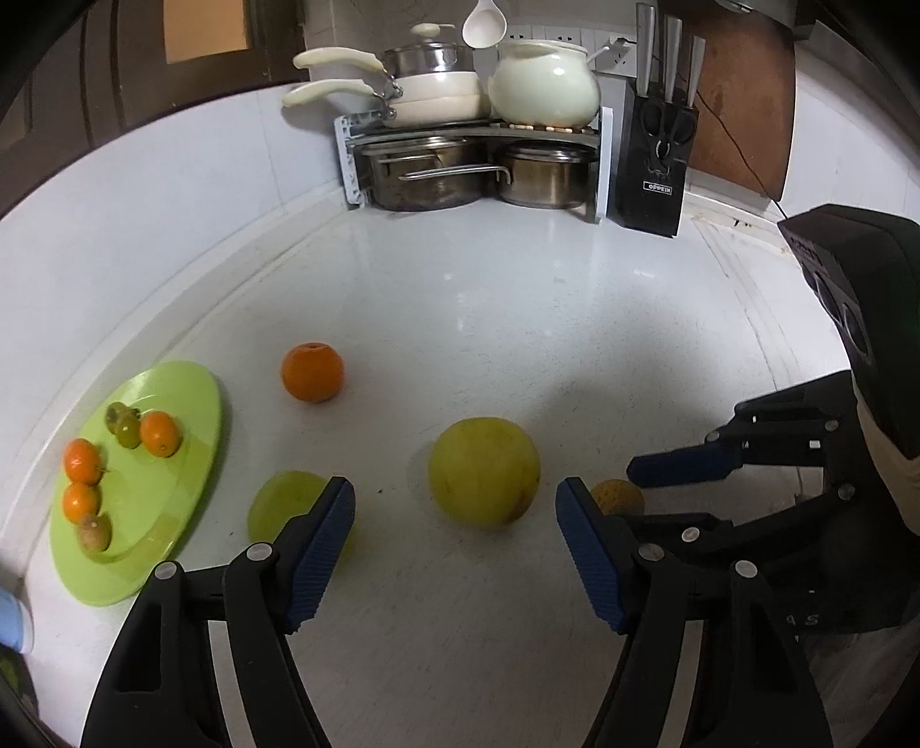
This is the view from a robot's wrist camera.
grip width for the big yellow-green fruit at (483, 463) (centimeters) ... 5
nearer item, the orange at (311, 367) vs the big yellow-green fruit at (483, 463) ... big yellow-green fruit
